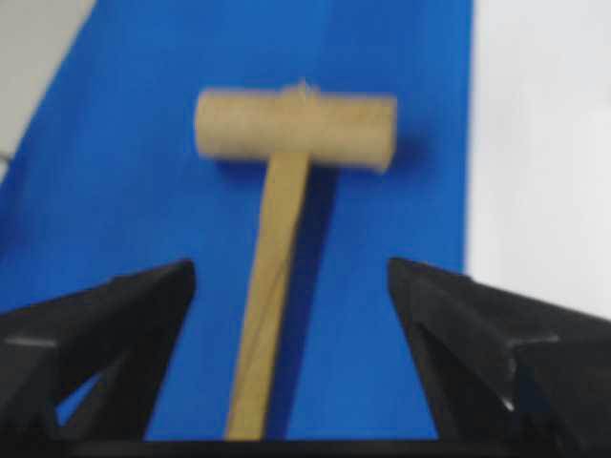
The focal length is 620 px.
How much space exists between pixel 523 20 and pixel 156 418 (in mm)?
344

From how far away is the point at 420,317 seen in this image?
129 millimetres

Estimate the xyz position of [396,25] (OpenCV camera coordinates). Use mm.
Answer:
(67, -150, 437)

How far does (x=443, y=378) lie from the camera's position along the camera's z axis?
129 mm

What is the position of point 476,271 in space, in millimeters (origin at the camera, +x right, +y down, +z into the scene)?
(93, 18, 328)

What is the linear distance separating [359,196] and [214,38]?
0.587 feet

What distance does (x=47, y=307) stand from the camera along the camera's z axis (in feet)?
0.33

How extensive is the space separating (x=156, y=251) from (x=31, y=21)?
259 millimetres

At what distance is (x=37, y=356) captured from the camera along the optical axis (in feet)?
0.27

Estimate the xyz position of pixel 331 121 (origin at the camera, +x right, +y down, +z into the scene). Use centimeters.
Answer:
(1.7, -6.6, 35.1)

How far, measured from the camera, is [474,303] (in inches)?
4.05

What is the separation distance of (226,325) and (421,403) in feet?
0.36

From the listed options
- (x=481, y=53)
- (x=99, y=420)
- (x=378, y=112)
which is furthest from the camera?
(x=481, y=53)

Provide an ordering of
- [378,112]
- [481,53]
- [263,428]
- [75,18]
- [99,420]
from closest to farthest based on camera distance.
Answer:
[99,420]
[263,428]
[378,112]
[481,53]
[75,18]

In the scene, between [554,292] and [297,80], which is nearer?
[554,292]

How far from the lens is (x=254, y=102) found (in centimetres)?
36.0

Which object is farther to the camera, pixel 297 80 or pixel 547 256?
pixel 297 80

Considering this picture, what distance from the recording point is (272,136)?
35.9 centimetres

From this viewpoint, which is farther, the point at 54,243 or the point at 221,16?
the point at 221,16

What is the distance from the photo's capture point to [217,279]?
347 millimetres

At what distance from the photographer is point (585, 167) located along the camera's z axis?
1.158 ft

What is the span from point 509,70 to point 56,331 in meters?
0.37

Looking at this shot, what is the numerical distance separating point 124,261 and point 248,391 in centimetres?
11.9
